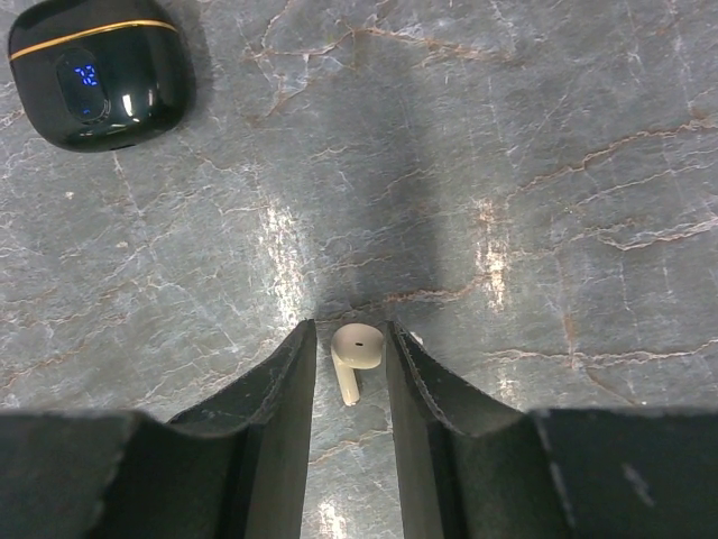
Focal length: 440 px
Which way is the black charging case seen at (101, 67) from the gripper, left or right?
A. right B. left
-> B
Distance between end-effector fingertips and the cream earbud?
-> 4 mm
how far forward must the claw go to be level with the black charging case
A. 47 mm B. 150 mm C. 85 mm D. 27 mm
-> A
